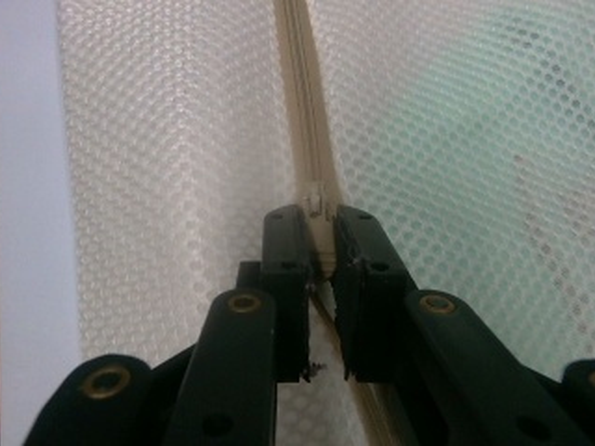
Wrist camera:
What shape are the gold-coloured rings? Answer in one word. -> Round
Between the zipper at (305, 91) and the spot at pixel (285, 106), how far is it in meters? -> 0.008 m
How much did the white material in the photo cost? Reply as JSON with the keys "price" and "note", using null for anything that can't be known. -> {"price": null, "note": "The photo doesn't show what it cost, so I can't tell."}
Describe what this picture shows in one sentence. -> A black two-fingered gripper is at the slider of a beige zipper on white mesh fabric, with something pale green showing through on the right.
